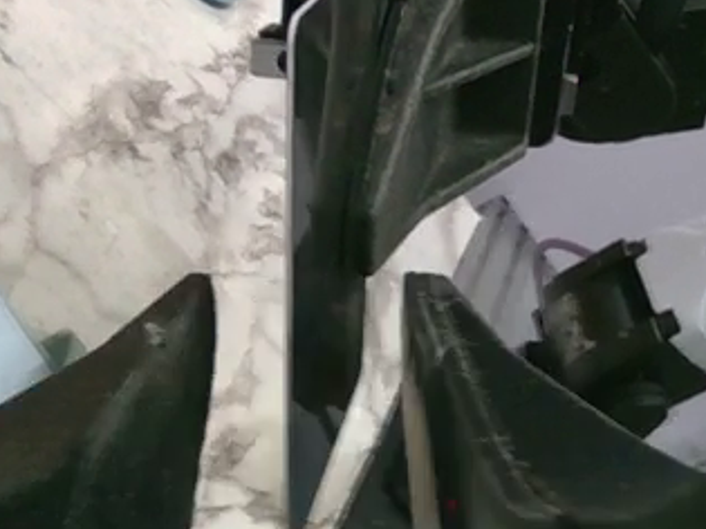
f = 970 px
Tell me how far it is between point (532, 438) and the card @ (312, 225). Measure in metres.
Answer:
Looks like 0.078 metres.
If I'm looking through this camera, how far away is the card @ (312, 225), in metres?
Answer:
Around 0.156 metres.
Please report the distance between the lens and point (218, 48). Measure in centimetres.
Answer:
Approximately 55.9 centimetres.
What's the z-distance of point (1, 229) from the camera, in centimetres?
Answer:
Roughly 35.5 centimetres from the viewpoint.
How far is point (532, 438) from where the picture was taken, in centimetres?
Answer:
8.5 centimetres from the camera.
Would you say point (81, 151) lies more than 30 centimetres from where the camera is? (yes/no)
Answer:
yes
